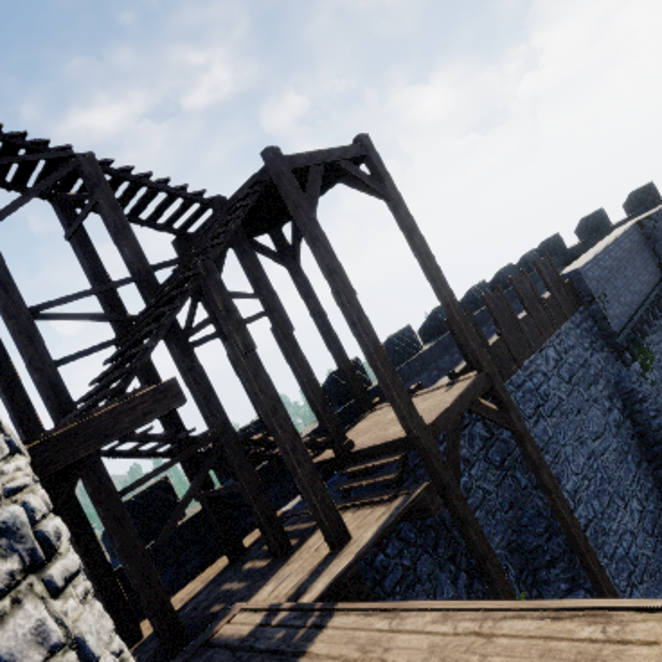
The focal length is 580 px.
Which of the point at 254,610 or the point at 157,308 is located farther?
the point at 157,308

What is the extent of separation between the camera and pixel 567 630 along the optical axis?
487cm

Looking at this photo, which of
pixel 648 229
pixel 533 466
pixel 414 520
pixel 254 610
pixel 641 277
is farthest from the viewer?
pixel 648 229

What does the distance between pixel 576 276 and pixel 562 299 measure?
145 cm

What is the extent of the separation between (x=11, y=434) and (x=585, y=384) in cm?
1680

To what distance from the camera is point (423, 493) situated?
9.88 metres

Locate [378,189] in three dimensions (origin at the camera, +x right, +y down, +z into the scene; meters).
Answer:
(1.07, -3.19, 12.59)

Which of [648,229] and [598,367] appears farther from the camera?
[648,229]

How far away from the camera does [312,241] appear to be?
35.1ft

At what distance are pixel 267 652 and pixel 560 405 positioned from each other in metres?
12.1

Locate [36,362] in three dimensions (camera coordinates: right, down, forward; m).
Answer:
(-4.47, 0.44, 8.84)

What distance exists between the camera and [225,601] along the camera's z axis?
32.1ft

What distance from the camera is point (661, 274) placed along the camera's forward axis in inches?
975

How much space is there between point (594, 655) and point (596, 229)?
2883cm

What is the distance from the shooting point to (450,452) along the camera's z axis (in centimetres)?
1119

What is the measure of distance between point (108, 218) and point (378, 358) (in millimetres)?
5571

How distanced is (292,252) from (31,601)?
12.1 metres

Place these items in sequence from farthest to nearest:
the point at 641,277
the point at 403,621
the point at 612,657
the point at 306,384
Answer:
the point at 641,277 → the point at 306,384 → the point at 403,621 → the point at 612,657

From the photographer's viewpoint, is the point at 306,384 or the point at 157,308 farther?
the point at 306,384

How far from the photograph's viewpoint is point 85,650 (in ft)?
14.0

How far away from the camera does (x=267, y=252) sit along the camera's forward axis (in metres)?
15.2

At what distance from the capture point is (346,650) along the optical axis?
20.8 feet

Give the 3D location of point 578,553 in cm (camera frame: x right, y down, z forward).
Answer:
(536, 474, 1288)
